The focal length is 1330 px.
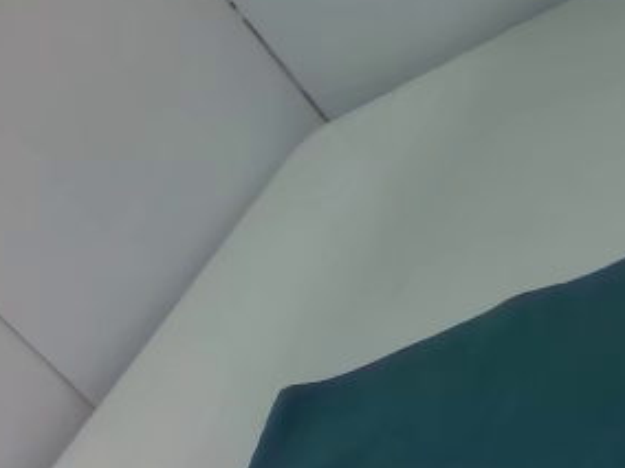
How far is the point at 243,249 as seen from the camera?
1135mm

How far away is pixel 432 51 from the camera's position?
3.846 feet

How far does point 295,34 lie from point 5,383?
418 mm

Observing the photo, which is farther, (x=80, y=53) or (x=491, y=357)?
(x=80, y=53)

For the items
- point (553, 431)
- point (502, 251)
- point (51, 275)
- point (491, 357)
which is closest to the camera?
point (553, 431)

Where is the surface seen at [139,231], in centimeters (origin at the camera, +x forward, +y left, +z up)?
(114.0, 14.2, 0.1)

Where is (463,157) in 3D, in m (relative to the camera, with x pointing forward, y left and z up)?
(0.942, -0.106, 0.055)

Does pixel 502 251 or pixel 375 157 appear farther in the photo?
pixel 375 157

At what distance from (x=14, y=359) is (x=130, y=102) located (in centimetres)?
24.8

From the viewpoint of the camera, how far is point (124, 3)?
1175mm

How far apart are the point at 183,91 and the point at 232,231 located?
130mm

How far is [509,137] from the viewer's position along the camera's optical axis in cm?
91.2

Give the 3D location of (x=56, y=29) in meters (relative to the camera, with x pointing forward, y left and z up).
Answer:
(1.127, 0.205, 0.165)

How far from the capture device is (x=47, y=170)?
1095 millimetres

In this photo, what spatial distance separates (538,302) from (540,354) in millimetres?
51

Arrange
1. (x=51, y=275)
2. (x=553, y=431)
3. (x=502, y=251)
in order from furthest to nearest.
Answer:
(x=51, y=275) > (x=502, y=251) > (x=553, y=431)

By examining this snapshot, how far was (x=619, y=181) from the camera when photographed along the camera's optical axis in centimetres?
73.8

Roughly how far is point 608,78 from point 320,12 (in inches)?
15.52

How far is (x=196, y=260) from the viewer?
3.847 ft

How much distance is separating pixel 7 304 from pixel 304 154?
319mm

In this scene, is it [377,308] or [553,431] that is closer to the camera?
[553,431]

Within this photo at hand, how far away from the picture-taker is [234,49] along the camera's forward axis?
4.085ft

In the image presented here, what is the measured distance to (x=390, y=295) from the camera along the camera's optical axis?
0.832 metres
